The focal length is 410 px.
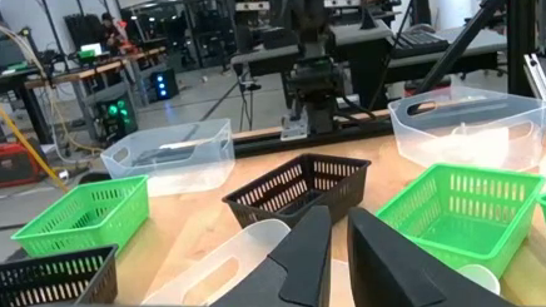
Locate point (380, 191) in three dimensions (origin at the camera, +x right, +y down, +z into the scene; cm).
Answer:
(14.3, 5.0, 53.2)

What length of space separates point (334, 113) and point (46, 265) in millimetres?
522

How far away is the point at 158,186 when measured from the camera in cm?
65.4

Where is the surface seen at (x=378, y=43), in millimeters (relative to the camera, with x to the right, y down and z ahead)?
(270, -279, 1016)

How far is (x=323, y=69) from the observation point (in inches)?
27.45

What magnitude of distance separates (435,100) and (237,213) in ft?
1.309

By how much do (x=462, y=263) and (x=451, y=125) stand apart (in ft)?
1.445

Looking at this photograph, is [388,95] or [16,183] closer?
[388,95]

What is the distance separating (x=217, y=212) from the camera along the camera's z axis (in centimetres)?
57.0

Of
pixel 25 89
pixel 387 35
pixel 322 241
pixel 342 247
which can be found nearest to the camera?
pixel 322 241

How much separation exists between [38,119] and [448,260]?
4968 mm

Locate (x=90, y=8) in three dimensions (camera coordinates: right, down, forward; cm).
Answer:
(-195.6, -156.5, 451.4)

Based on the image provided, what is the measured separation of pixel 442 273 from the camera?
0.216 feet

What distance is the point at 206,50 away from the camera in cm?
467.9

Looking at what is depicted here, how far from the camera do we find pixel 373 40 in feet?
3.313

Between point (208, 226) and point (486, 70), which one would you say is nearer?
point (208, 226)

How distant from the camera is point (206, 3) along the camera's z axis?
179.12 inches

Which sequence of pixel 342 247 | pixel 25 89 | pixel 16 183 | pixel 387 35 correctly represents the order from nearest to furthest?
pixel 342 247, pixel 387 35, pixel 16 183, pixel 25 89

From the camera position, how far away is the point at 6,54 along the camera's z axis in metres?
4.263

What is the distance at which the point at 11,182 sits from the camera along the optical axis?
3.925 metres

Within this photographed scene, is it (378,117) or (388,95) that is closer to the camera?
(378,117)

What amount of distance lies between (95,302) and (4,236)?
3.020 m
